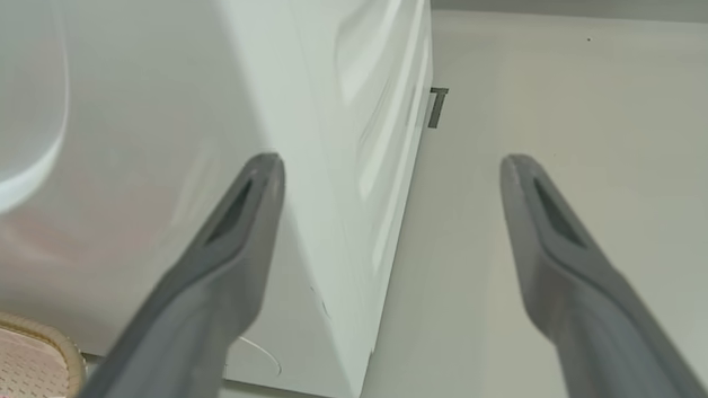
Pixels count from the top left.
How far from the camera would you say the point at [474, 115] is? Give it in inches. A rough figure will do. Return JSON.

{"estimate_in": 30}

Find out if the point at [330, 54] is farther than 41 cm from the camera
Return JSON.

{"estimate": false}

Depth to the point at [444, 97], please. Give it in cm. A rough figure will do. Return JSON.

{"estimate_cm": 80}

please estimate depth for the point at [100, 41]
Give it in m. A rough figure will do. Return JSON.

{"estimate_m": 0.23}

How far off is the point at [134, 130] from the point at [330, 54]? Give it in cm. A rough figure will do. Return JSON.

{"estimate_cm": 12}

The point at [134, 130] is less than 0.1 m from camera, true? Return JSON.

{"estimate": false}

